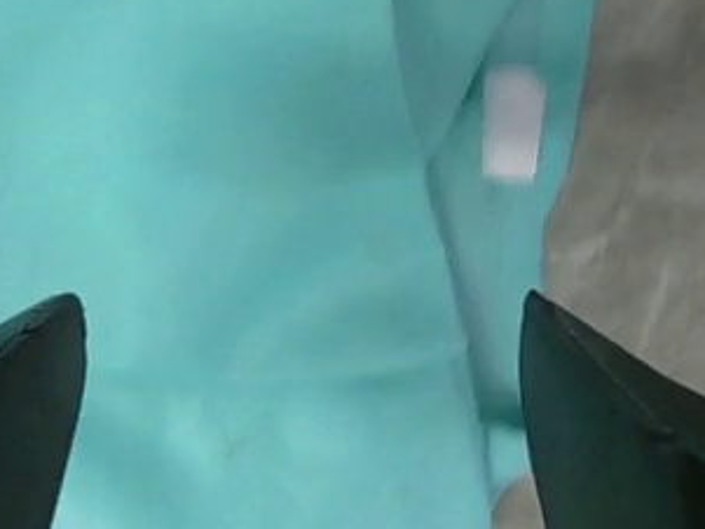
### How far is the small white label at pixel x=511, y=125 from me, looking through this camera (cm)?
24.0 cm.

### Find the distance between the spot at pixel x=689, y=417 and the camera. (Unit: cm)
9.6 cm.

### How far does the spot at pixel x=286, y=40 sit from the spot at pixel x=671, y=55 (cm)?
10.1 cm.

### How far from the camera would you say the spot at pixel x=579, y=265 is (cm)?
26.1 cm.

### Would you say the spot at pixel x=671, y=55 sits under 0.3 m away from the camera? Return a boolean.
True

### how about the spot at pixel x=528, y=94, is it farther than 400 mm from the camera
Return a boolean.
False

